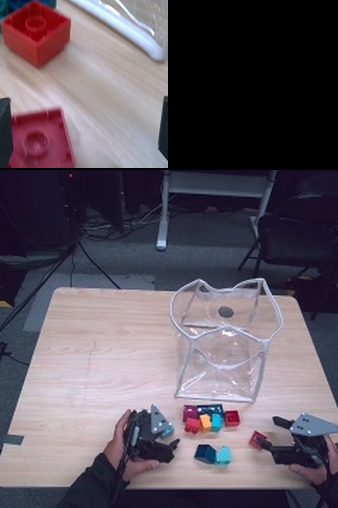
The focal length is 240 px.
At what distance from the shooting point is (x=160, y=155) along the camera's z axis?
0.128 meters

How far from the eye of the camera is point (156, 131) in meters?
0.136

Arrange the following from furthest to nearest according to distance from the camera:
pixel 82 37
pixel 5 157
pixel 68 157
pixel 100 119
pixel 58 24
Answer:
pixel 82 37
pixel 58 24
pixel 100 119
pixel 68 157
pixel 5 157

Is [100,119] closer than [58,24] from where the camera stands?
Yes

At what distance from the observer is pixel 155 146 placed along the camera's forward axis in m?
0.131

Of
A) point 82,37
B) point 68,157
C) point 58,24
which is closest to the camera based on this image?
point 68,157

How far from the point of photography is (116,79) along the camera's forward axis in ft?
0.514

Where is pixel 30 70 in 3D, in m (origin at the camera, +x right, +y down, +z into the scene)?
(-0.035, -0.008, 0.154)

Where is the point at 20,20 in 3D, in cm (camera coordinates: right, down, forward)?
(-4.1, -4.1, 15.6)

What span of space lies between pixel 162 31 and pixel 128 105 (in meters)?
0.076

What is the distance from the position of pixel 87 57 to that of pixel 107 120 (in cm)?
5.0

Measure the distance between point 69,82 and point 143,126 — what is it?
51mm

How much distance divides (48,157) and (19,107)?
0.123ft

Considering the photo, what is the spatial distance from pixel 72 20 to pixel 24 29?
4.5 cm

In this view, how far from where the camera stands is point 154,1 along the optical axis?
8.41 inches

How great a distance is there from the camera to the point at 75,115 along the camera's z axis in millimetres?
138

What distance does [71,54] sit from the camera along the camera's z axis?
0.545ft

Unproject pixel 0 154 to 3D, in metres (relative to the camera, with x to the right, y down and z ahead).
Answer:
(-0.027, 0.023, 0.075)

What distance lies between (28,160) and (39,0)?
0.408 ft

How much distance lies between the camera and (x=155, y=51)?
0.552 ft

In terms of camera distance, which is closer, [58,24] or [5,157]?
[5,157]

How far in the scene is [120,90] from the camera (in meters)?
0.151

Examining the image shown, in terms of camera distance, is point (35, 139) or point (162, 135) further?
point (35, 139)
